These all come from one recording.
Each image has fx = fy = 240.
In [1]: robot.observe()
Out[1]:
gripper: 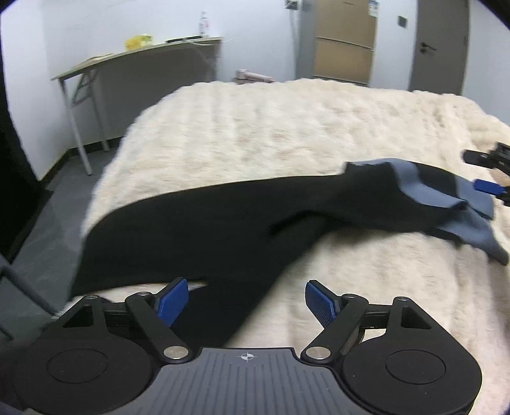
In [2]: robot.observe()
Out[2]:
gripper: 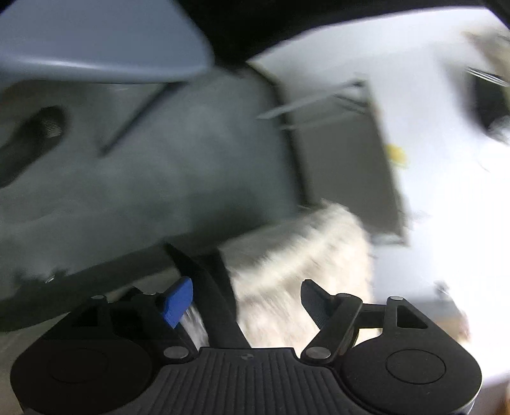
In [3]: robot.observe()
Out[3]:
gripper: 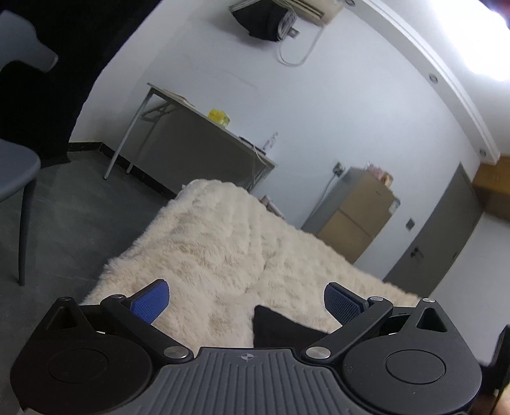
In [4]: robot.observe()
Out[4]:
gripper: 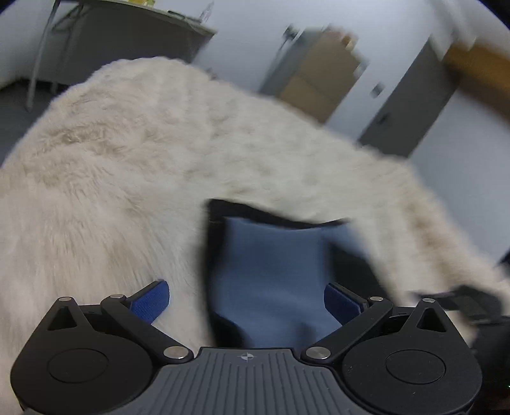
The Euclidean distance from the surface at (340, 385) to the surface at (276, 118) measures 55 centimetres.
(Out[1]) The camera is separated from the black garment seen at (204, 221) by 29 centimetres.
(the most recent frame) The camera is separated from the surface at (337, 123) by 174 centimetres.
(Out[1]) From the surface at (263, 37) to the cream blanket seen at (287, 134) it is 130 centimetres.
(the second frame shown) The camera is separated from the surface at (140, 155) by 78 centimetres.
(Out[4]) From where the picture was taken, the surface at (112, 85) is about 25 centimetres away.
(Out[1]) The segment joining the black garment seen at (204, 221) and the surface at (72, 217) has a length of 118 centimetres.
